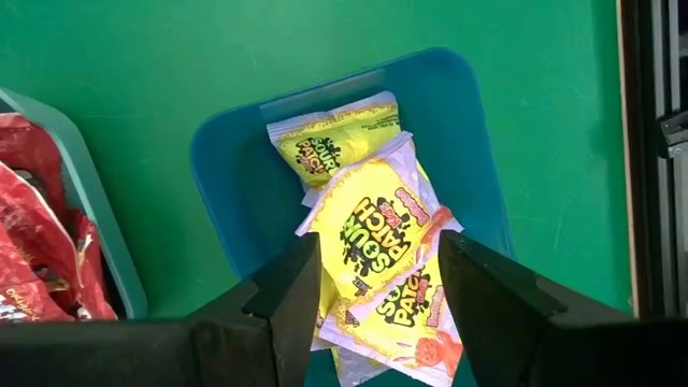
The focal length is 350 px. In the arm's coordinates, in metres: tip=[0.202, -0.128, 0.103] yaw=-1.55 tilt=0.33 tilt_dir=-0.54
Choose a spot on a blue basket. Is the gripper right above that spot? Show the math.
Blue basket: pixel (252, 191)
Where the gripper would land: (341, 219)
Offset right in the picture: about -0.046 m
Offset up in the picture: about 0.011 m
Picture right, in the arm's axes = (cos(yaw), sin(yaw)) = (cos(-1.55), sin(-1.55)) = (0.021, -1.000)
Picture up, in the arm's axes = (-sin(yaw), cos(yaw)) = (1.000, 0.021)
Move = offset right * picture right + offset up * picture up = -0.046 * (0.021, -1.000) + 0.011 * (1.000, 0.021) = (0.010, 0.046) m
Goal = tip + move = (0.202, -0.128) + (0.010, 0.046) = (0.212, -0.082) m
Length of the move = sqrt(0.010^2 + 0.046^2) = 0.047 m
Lined up (within 0.02 m)? 0.047 >= 0.02, so no
